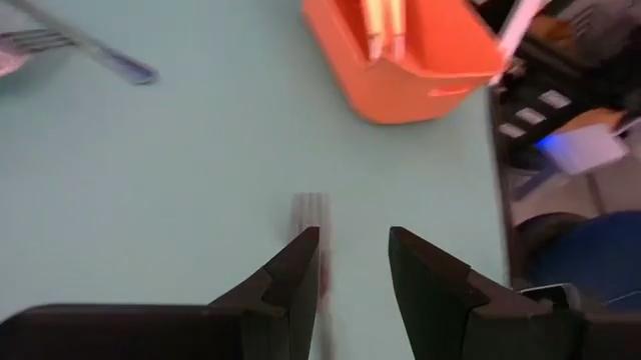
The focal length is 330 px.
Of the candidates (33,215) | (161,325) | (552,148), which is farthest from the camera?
(552,148)

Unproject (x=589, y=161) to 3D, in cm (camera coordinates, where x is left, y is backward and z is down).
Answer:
(-53.7, -64.7, -4.4)

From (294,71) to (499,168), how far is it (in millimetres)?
238

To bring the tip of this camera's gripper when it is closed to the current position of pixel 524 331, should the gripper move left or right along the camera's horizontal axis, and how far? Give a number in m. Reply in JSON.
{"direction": "right", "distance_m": 0.018}

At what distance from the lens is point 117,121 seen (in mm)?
217

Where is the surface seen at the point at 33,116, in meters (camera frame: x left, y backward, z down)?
(0.180, -0.199, -0.041)

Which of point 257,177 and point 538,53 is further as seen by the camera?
point 538,53

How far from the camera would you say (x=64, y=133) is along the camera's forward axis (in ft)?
0.66

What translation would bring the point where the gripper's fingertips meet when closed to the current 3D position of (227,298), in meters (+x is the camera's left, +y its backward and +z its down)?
(0.028, 0.049, 0.003)

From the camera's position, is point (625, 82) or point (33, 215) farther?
point (625, 82)

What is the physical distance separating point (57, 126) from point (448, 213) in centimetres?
29.7

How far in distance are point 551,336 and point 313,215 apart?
0.655 ft

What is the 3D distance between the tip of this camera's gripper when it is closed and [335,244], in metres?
0.12

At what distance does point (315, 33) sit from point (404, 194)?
18.6cm

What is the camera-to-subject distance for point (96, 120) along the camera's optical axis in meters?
0.21

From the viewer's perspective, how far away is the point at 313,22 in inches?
12.79

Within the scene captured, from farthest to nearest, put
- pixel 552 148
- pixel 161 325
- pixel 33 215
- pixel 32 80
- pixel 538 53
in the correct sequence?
pixel 552 148, pixel 538 53, pixel 32 80, pixel 33 215, pixel 161 325

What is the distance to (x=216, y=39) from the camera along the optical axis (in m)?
0.29

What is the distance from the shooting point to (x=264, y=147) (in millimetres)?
250

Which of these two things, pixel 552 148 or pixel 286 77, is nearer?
pixel 286 77

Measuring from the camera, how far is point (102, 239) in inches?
7.08

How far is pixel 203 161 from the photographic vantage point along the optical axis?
8.90 inches

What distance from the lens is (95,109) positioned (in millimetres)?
216

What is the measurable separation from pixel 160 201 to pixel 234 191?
4.6cm

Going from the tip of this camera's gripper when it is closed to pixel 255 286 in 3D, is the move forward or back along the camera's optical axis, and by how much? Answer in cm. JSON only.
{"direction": "back", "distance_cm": 4.5}

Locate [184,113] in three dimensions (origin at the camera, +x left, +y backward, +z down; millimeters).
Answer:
(103, -240, -52)

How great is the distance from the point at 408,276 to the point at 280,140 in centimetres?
19.1
